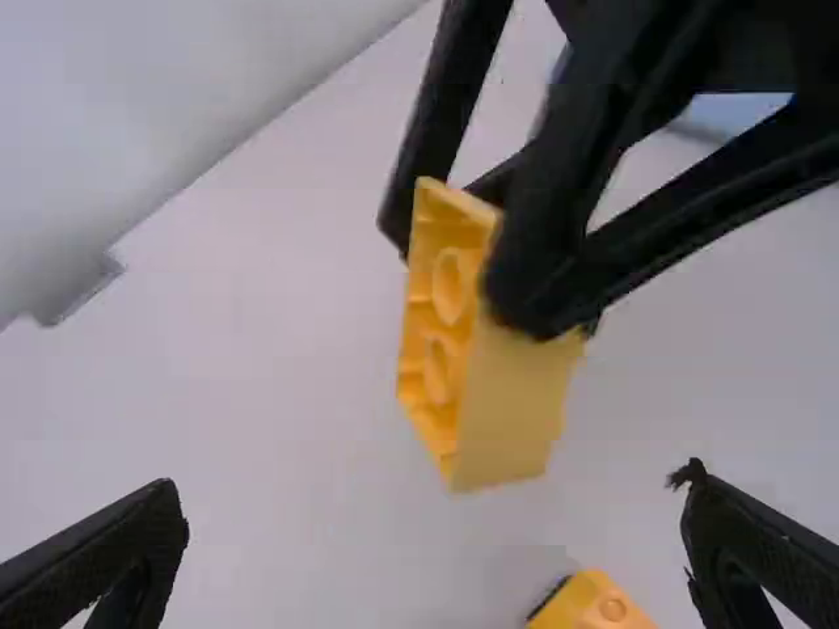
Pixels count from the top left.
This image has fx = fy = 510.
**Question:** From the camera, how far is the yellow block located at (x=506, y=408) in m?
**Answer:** 0.083 m.

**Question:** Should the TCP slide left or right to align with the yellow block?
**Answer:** Right.

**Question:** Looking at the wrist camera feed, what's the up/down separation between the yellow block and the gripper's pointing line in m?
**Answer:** Up: 0.023 m.

